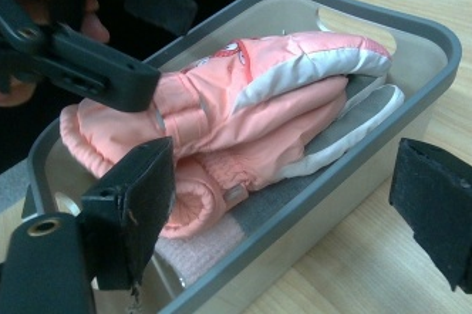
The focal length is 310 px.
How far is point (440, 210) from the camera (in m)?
0.075
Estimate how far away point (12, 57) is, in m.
0.111
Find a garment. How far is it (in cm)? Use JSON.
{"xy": [248, 104], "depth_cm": 16.7}
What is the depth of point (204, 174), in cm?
17.7
